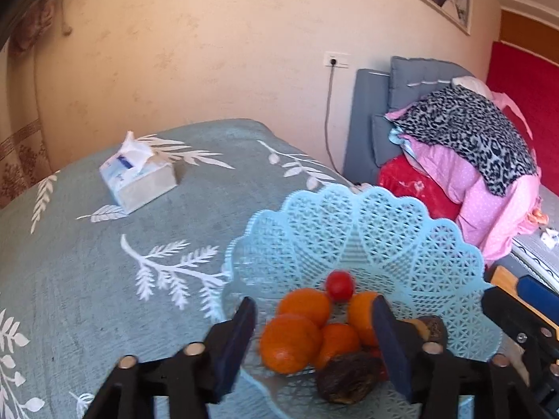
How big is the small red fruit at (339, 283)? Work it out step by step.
Real size: about 2.6 cm
Opposite edges: (339, 270), (339, 302)
Size in pixels = 302 - 270 = 32 px
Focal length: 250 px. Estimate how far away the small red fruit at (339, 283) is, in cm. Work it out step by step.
Depth = focal length * real size / size in pixels = 250 * 2.6 / 32 = 20.3 cm
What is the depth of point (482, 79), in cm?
212.9
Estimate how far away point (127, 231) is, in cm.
23.8
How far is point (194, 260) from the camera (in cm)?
22.8
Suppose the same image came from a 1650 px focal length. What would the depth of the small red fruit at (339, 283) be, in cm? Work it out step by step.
Depth = focal length * real size / size in pixels = 1650 * 2.6 / 32 = 134.1 cm
